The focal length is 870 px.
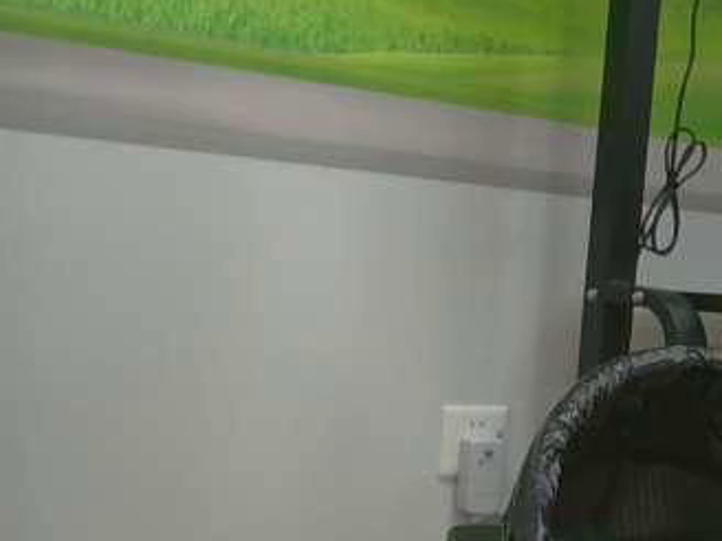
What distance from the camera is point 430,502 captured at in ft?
3.238

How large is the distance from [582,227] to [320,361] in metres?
0.362

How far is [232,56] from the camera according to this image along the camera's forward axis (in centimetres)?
90.0

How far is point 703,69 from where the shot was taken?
1.094 m

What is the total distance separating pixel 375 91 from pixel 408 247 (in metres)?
0.171

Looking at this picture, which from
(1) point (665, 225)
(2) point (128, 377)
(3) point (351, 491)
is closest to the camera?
(2) point (128, 377)

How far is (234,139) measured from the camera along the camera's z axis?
0.903m

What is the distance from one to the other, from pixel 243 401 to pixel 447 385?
233 mm

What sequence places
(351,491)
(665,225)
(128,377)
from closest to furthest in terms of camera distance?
(128,377)
(351,491)
(665,225)

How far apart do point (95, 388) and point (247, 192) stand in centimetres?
24.2

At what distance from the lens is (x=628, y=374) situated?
0.260 metres

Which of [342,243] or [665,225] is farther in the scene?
[665,225]

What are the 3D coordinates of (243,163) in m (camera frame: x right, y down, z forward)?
(-0.115, -0.106, 0.907)

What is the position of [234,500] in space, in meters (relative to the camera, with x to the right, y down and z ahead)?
(-0.130, 0.241, 0.914)

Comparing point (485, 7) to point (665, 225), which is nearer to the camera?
point (485, 7)

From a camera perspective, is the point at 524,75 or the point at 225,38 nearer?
the point at 225,38

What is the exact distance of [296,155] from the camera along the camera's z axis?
923 mm

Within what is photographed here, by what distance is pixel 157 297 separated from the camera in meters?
0.884

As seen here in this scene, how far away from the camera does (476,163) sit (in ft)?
3.253

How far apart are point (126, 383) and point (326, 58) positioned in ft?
1.271

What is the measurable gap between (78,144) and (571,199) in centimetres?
54.4

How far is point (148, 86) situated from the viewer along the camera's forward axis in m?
0.875

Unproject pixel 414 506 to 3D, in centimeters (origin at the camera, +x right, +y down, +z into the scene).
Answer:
(6.3, 27.2, 98.0)
